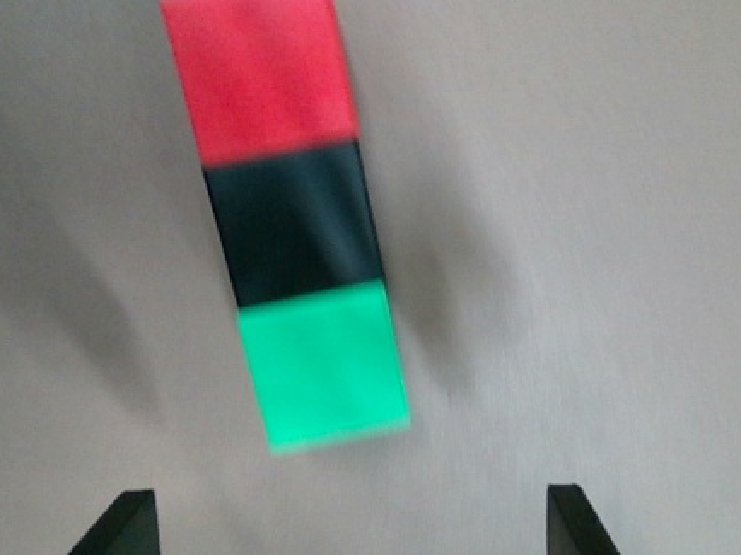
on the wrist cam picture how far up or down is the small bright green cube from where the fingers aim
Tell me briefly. Offset is 0.041 m up.
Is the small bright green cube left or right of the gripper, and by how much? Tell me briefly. Roughly 0.006 m left.
